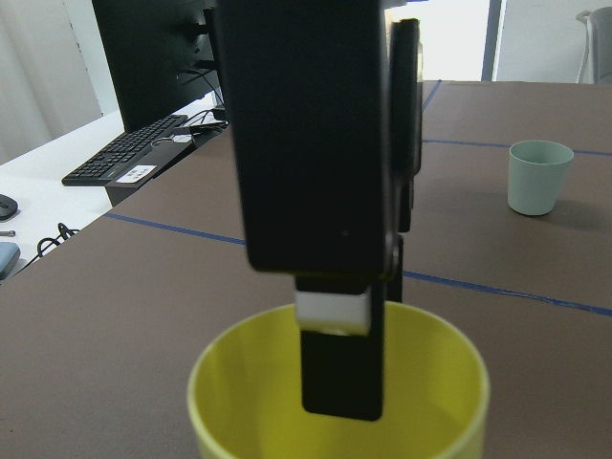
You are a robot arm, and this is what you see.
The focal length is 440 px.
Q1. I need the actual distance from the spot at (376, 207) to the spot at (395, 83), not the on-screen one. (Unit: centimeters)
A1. Roughly 4.1 centimeters in a straight line.

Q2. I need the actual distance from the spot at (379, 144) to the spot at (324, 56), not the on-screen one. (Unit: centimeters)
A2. Roughly 2.0 centimeters in a straight line.

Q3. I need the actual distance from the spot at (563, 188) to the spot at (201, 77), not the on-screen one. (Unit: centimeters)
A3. Roughly 83.7 centimeters in a straight line.

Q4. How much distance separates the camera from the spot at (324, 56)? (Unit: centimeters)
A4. About 8.5 centimeters from the camera.

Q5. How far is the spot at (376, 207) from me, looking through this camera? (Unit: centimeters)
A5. Looks like 9.2 centimeters.

